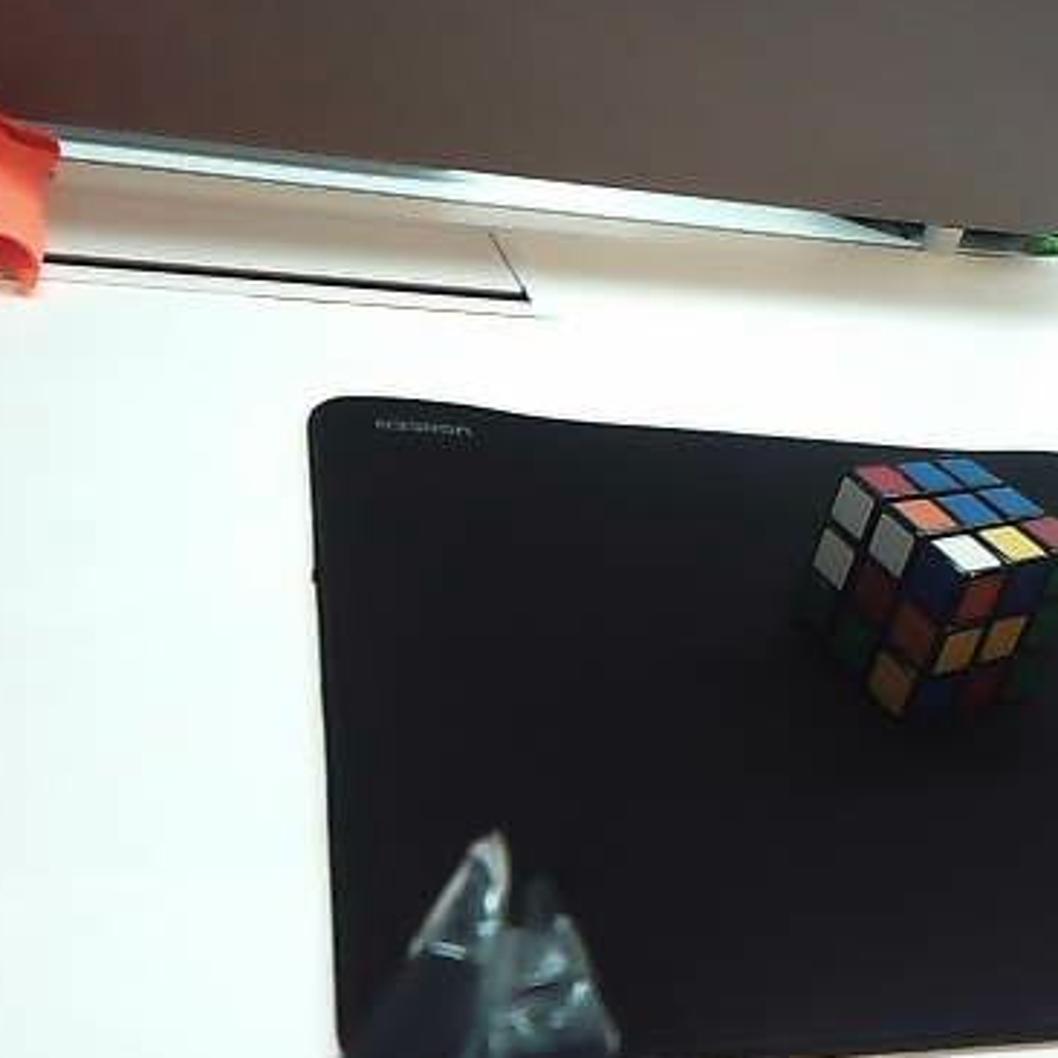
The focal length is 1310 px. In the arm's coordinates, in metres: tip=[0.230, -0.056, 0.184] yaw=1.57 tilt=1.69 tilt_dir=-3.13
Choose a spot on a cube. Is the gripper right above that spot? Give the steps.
Cube: at (940, 576)
Where the gripper would land: below the image
Offset right in the image ≈ 0.116 m
Offset up in the image ≈ 0.261 m
Image right, in the arm's axes = (cos(yaw), sin(yaw)) = (cos(1.57), sin(1.57)) = (0.001, 1.000)
Image up, in the arm's axes = (-sin(yaw), cos(yaw)) = (-1.000, 0.001)
Move = offset right × image right + offset up × image up = 0.116 × (0.001, 1.000) + 0.261 × (-1.000, 0.001) = (-0.261, 0.116) m
Goal = tip + move = (0.230, -0.056) + (-0.261, 0.116) = (-0.031, 0.060) m
Length of the move = √((-0.261)² + 0.116²) = 0.286 m
Lined up (within 0.02 m)? 0.286 ≥ 0.02, so no
